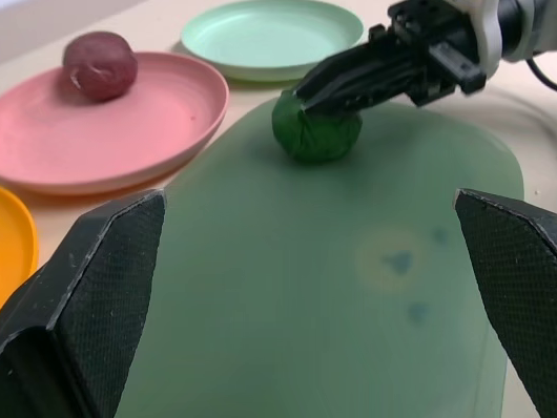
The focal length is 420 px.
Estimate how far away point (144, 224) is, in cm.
8.7
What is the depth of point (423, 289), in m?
0.211
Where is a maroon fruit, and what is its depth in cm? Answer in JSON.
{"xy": [98, 60], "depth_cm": 34.7}
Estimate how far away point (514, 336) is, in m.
0.078
